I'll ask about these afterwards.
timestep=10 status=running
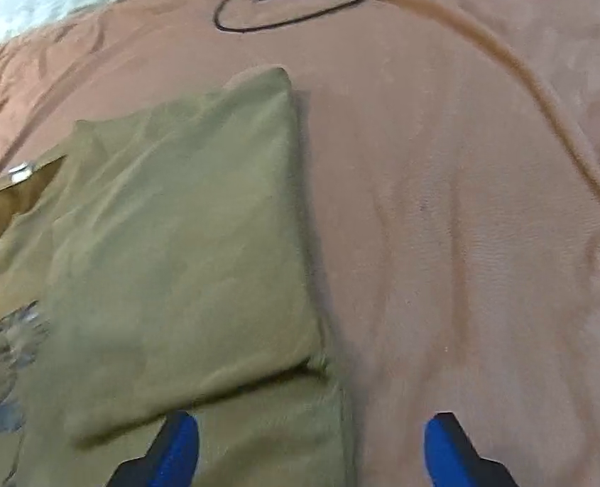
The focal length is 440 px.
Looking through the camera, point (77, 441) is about 18.1 cm away.
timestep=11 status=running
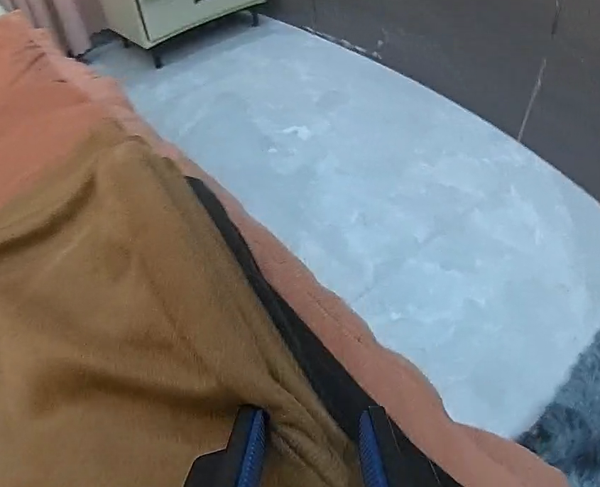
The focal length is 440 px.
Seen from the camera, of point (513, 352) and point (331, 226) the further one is point (331, 226).
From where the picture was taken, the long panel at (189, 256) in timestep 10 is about 23.4 cm away.
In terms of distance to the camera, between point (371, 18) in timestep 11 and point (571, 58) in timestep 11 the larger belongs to point (371, 18) in timestep 11.
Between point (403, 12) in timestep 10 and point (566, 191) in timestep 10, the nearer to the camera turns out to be point (566, 191) in timestep 10.
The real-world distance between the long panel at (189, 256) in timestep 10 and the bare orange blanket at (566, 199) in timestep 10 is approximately 19.5 cm.
